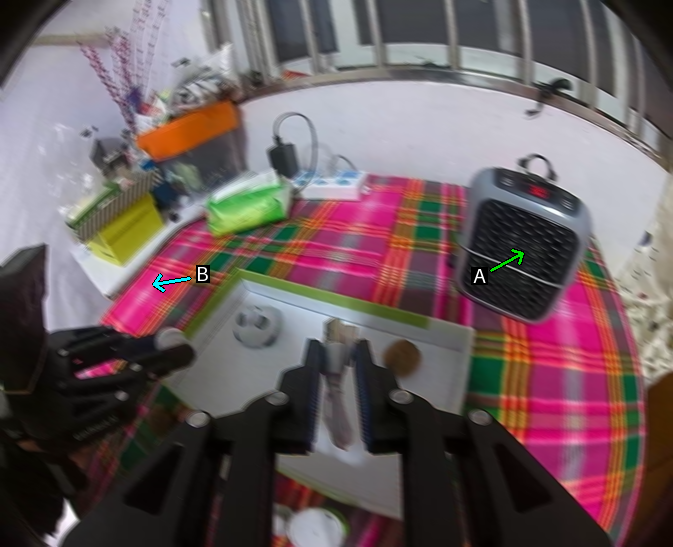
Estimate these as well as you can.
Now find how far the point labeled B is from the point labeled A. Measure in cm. 46.7 centimeters
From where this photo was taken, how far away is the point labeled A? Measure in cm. 16.7 centimeters
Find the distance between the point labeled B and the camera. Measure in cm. 33.7 centimeters
